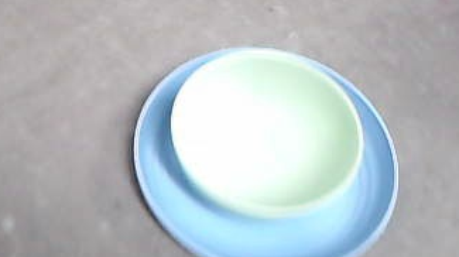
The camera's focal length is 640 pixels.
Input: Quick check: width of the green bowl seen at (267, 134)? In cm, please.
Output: 13.6 cm.
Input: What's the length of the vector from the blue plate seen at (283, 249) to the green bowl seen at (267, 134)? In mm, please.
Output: 100 mm.
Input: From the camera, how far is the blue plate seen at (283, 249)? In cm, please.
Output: 46.3 cm.
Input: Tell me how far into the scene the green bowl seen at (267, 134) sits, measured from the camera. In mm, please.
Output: 513 mm.
